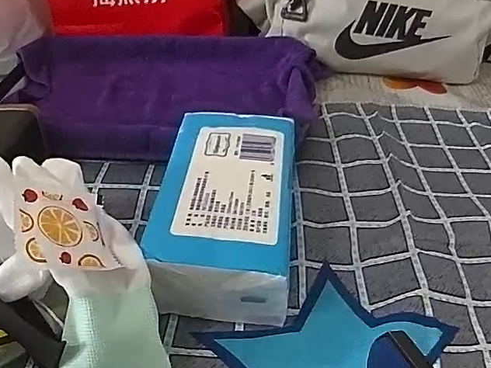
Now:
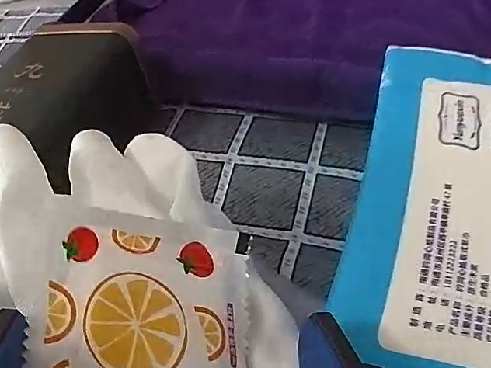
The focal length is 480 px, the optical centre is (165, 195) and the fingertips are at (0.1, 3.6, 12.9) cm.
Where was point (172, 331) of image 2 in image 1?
[75, 228]
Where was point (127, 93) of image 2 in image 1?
[34, 148]
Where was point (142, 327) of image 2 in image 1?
[62, 226]
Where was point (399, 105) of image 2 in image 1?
[186, 140]
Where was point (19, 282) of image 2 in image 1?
[6, 211]
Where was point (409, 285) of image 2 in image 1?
[185, 211]
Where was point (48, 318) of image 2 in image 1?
[21, 223]
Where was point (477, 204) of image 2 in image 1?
[222, 178]
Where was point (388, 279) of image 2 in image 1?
[174, 209]
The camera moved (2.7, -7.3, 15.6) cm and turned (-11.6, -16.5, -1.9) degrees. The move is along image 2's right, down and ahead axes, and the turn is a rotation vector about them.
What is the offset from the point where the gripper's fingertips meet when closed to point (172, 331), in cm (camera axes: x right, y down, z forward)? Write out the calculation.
Match in image 1: (75, 228)
Lens distortion: small
Corrected for the turn = (75, 228) rotated by (11.6, 16.5, 1.9) degrees = (215, 129)
Parallax in y = 129 - 331 = -202 px
Pixels from centre = 129 - 195 = -66 px
Depth = (focal length · move down - pixels from centre · move ahead) / parallax = (480 · (-7.3) - (-66) · 15.6) / (-202) = (-3504 - (-1029.6)) / (-202) = -2474.4 / (-202) = 12.2 cm
Right of the camera = (x - centre x) · depth / focal length = (172 - 165) · 12.2 / 480 = 0.2 cm
Down from the camera = (y - centre y) · depth / focal length = (331 - 195) · 12.2 / 480 = 3.5 cm
Offset = (right, down, depth) - fingertips = (0.2, 3.5, 12.2) - (0.1, 3.6, 12.9) = (0.1, -0.1, -0.7) cm
Between the fingers? yes
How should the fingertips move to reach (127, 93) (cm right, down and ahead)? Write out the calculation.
Match in image 1: (34, 148)
Lens distortion: too large to triangulate
Depth ≈ 25.8 cm
Right of the camera = (x - centre x) · depth / focal length = (127 - 165) · 25.8 / 480 = -2.0 cm
Down from the camera = (y - centre y) · depth / focal length = (93 - 195) · 25.8 / 480 = -5.5 cm
Offset = (right, down, depth) - fingertips = (-2.0, -5.5, 25.8) - (0.1, 3.6, 12.9) = (-2.1, -9.1, 12.9) cm
Between the fingers? no
